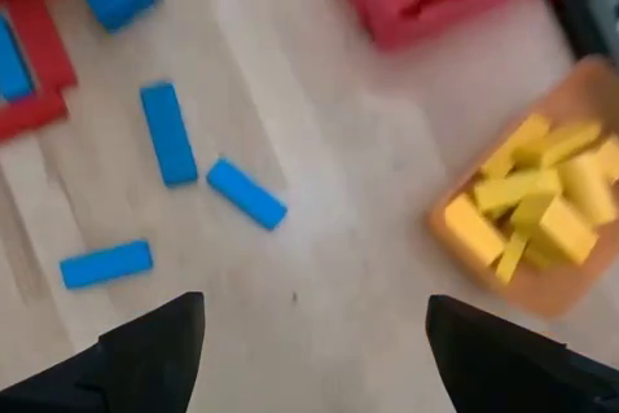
What two moves in the plane perpendicular to the gripper's axis would put the TCP in line with the thin red block seen at (34, 25) in inches? Format: JSON Count right and up as positive.
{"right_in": -9.4, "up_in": 4.0}
Along the approach direction, how far must the gripper still advance to reach the thin red block seen at (34, 25) in inches? Format: JSON
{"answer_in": 12.8}
